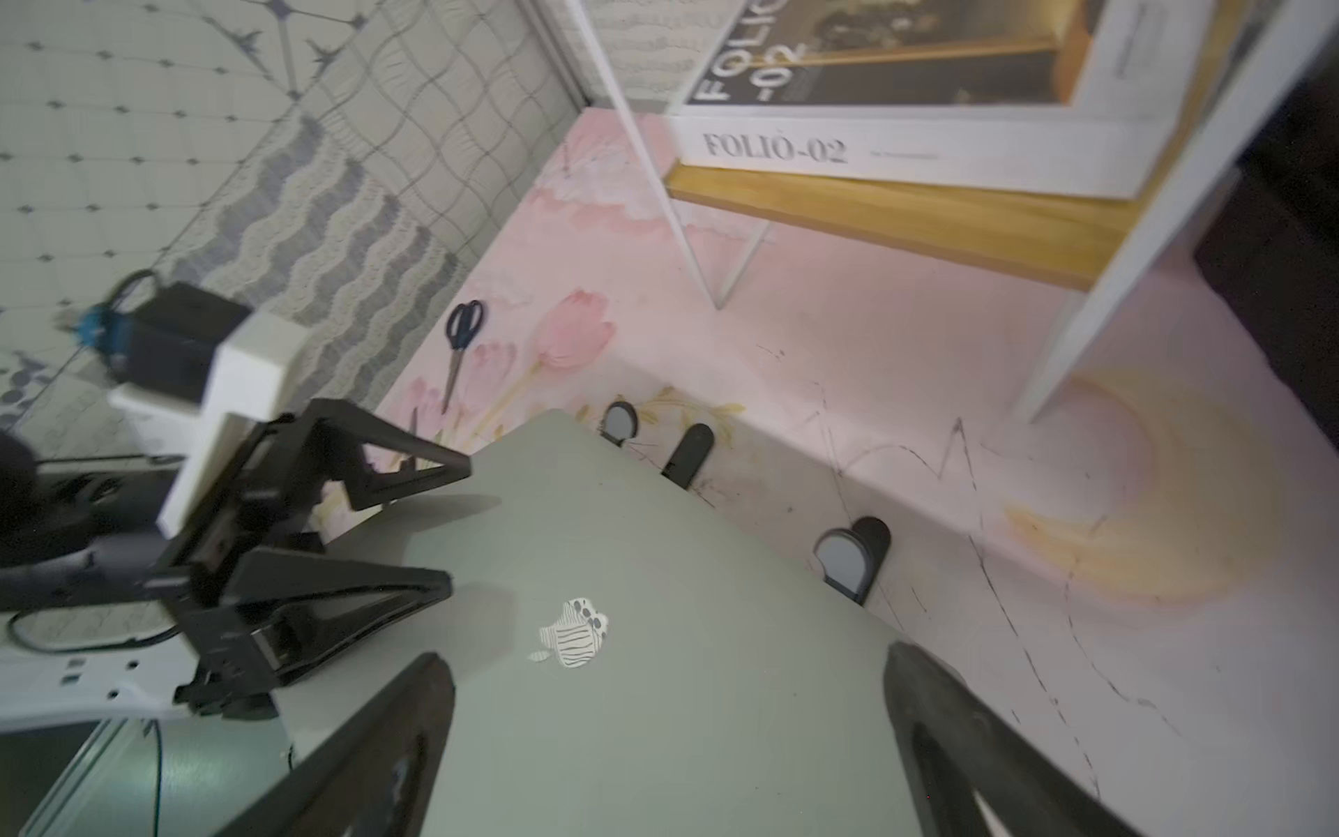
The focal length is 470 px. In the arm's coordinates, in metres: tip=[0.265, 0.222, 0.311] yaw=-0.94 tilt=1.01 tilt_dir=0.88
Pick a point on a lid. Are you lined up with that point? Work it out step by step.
Lid: pixel (689, 579)
Going straight down, the gripper lands at: (774, 679)
Offset right in the picture ≈ -0.041 m
Offset up in the picture ≈ 0.042 m
Picture right, in the arm's axes = (cos(yaw), sin(yaw)) = (cos(-0.94), sin(-0.94)) = (0.590, -0.808)
Picture up, in the arm's axes = (-sin(yaw), cos(yaw)) = (0.808, 0.590)
Move = offset right * picture right + offset up * picture up = -0.041 * (0.590, -0.808) + 0.042 * (0.808, 0.590) = (0.010, 0.058) m
Target = tip + move = (0.265, 0.222) + (0.010, 0.058) = (0.275, 0.280) m
Distance to move = sqrt(0.010^2 + 0.058^2) = 0.059 m
Lined up (within 0.02 m)? 0.059 >= 0.02, so no
